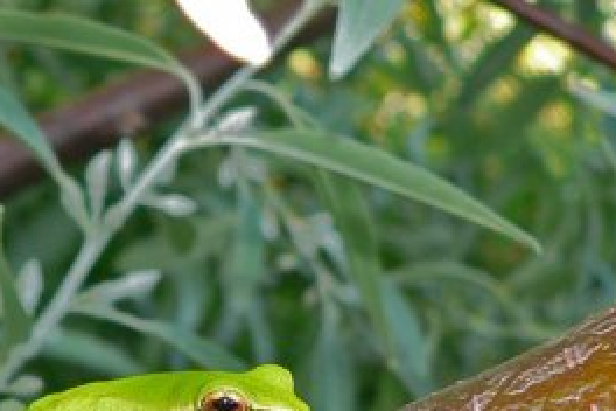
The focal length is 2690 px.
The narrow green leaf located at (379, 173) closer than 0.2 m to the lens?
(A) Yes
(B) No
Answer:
(B) No
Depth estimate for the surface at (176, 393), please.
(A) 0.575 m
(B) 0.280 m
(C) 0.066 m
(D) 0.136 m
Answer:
(B) 0.280 m
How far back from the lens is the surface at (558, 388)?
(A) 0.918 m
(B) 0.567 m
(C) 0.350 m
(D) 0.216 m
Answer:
(D) 0.216 m
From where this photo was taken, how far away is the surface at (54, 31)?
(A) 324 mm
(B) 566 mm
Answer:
(A) 324 mm
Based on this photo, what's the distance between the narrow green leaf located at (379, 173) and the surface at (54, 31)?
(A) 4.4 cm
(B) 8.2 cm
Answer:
(A) 4.4 cm
